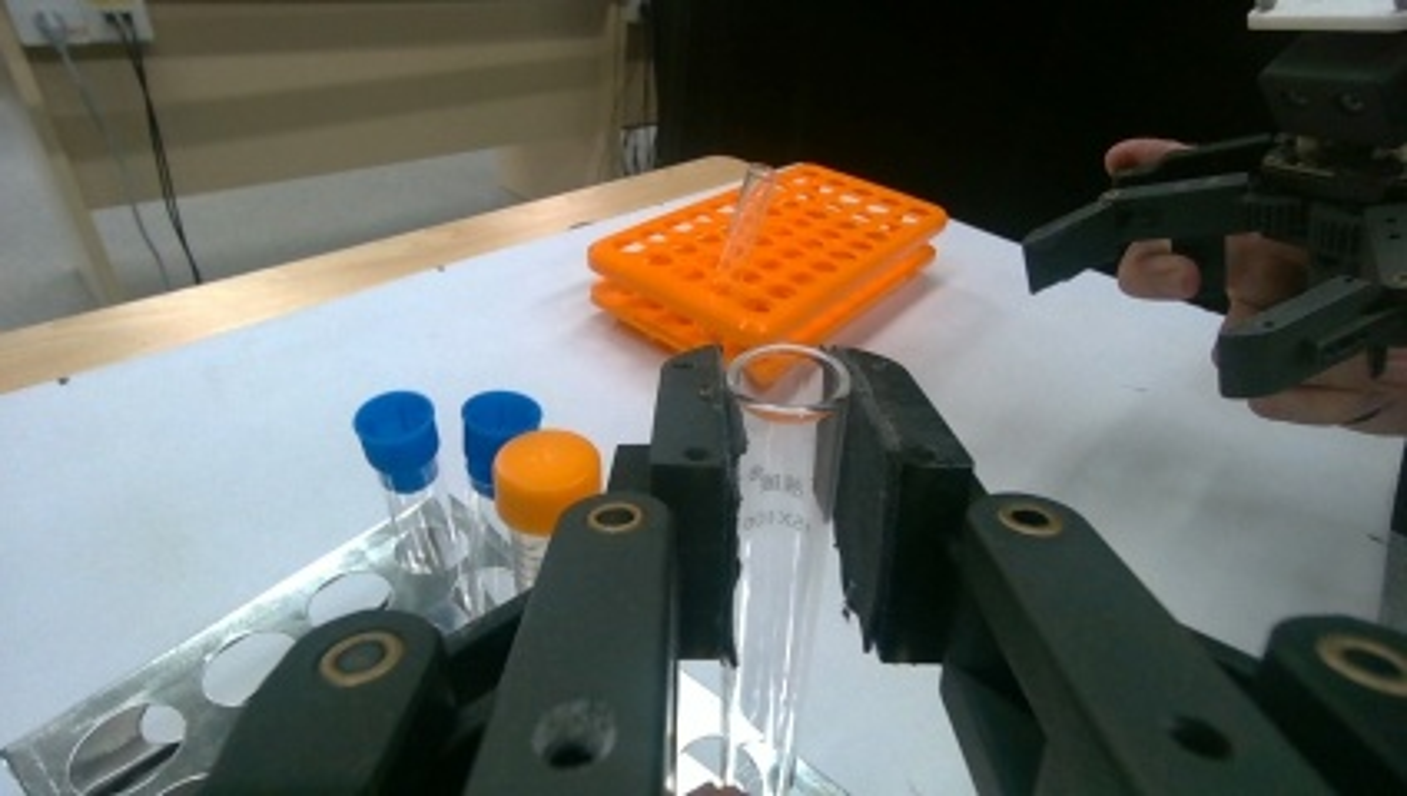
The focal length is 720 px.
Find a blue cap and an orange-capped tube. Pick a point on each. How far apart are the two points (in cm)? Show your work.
Blue cap: pixel (499, 412), depth ~ 15.4 cm
Orange-capped tube: pixel (549, 459), depth ~ 14.0 cm
Offset across the image ~ 1.6 cm
Depth offset = 15.4 - 14.0 = 1.4 cm
Straight-line distance = sqrt(offset across the image**2 + depth offset**2) = sqrt(1.6**2 + 1.4**2) = 2.1 cm
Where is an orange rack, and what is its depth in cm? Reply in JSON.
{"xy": [841, 240], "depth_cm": 44.7}
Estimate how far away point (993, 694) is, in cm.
7.5
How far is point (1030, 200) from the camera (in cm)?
114.1
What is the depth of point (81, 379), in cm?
34.2
